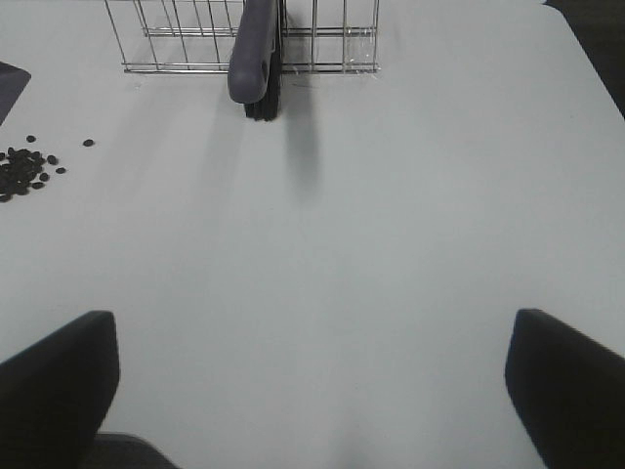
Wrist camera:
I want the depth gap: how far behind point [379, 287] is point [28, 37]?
Around 9.2 inches.
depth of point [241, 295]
Around 15.4 inches.
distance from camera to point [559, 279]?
Around 15.7 inches.
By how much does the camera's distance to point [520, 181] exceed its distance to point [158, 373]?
Around 4.5 inches.
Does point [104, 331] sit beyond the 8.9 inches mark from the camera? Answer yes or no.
No.
